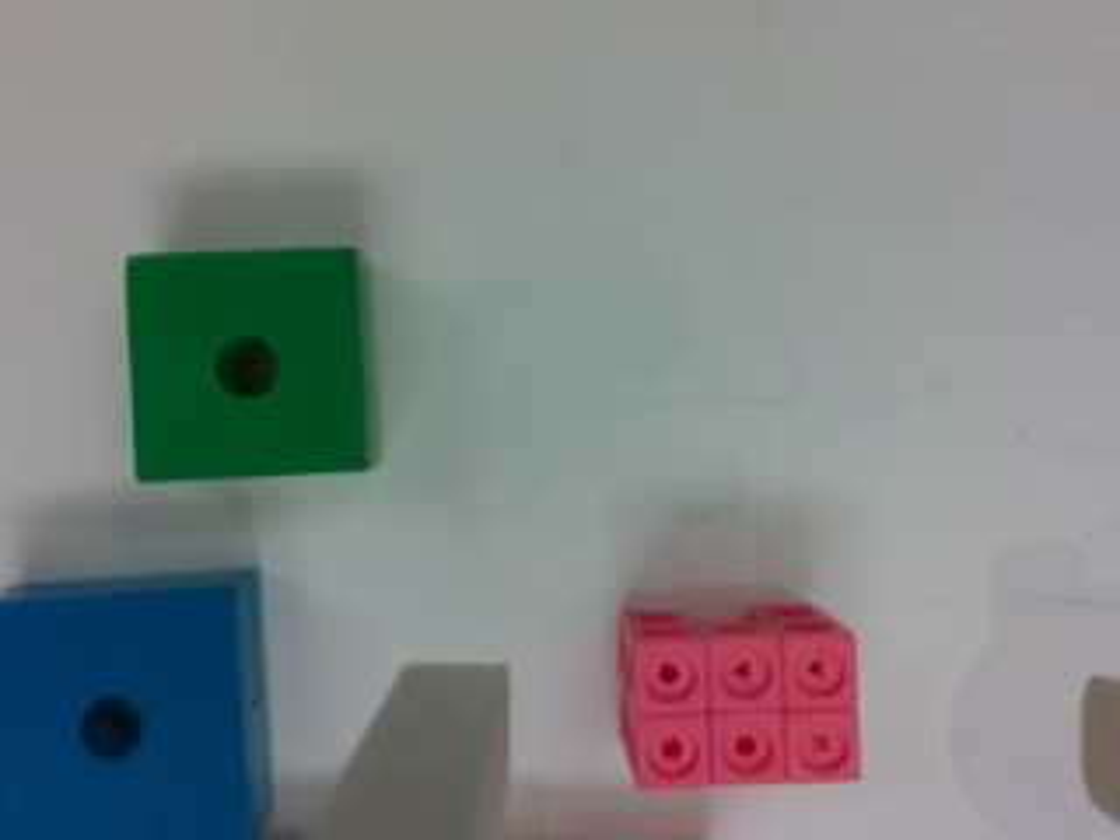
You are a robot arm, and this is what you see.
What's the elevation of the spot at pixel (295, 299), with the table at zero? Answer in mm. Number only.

28

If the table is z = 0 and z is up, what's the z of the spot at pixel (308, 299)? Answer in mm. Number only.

28

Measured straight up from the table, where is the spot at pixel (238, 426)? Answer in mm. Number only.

29

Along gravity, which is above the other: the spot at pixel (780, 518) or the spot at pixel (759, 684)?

spot at pixel (759, 684)

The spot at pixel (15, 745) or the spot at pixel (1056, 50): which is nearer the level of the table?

spot at pixel (1056, 50)

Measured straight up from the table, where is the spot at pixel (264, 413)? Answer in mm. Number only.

29

